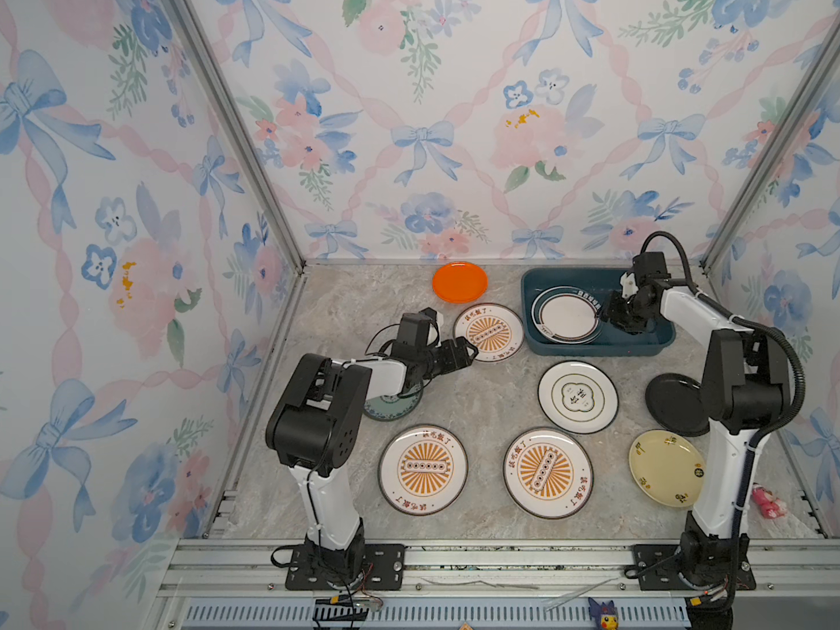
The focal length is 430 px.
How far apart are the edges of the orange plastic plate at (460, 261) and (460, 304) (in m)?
0.130
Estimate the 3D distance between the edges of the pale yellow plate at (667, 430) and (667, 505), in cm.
15.0
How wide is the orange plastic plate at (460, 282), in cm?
15.4
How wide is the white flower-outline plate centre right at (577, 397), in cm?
18.4
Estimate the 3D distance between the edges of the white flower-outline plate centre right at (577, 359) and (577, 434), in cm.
17.6
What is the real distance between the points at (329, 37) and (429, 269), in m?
0.590
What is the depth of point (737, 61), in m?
0.856
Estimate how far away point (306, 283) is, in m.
1.208
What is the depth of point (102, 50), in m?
0.620
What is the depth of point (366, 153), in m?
1.012
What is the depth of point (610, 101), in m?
0.921
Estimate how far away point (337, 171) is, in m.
1.046
